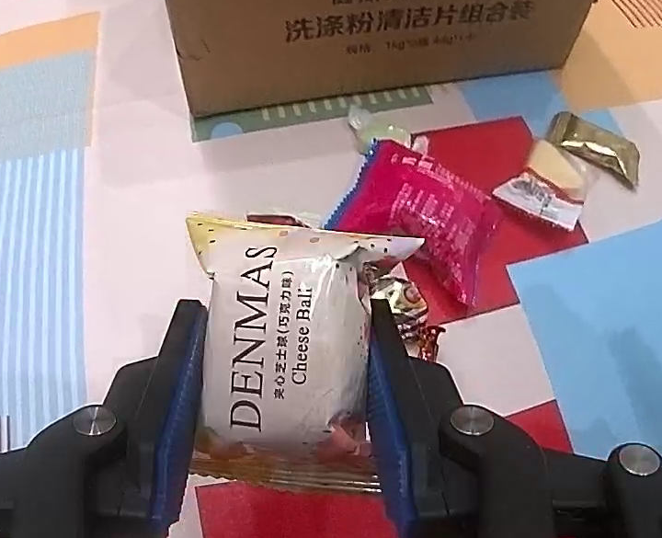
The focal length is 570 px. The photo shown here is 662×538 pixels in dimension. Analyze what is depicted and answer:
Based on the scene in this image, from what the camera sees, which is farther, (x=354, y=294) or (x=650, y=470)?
(x=354, y=294)

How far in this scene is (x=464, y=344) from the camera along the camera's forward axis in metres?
0.24

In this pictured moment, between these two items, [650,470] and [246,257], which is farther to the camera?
[246,257]

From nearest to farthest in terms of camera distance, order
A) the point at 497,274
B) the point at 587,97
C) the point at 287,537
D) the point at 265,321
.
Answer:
1. the point at 265,321
2. the point at 287,537
3. the point at 497,274
4. the point at 587,97

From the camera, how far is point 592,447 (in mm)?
217

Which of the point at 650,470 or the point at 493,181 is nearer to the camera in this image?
the point at 650,470

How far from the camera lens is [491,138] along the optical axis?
0.958 feet

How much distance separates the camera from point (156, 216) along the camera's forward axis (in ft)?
0.86

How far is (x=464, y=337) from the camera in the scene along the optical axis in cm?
24.0

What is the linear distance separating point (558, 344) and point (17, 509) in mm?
227

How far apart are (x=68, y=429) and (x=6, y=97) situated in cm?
30.3

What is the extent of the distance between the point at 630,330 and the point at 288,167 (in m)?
0.19

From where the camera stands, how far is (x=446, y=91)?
0.31m

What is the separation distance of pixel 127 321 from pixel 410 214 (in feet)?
0.43

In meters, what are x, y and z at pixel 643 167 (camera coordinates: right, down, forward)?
(0.181, -0.050, 0.287)

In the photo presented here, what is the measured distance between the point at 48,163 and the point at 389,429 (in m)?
0.26

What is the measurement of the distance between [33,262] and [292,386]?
0.20 m

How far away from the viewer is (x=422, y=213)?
230 millimetres

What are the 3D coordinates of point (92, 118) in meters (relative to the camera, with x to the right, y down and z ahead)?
(-0.134, -0.082, 0.290)

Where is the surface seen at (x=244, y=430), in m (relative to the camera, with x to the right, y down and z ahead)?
(-0.015, 0.029, 0.098)

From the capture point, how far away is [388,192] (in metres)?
0.24

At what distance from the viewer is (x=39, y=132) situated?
0.28m

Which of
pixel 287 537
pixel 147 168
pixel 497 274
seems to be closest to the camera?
pixel 287 537
